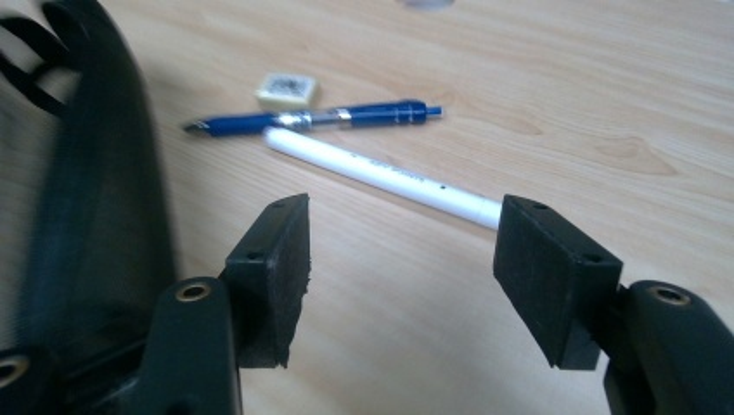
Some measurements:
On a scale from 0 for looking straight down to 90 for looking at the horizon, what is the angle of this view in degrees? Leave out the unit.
33
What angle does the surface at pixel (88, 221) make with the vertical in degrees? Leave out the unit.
50
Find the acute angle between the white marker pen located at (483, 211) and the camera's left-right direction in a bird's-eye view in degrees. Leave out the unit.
25
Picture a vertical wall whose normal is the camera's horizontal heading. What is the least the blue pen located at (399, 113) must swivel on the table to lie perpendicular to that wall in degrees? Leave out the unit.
90
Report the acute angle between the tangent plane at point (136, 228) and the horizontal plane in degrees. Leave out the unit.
63
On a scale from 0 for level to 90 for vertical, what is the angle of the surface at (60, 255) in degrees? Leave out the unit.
19
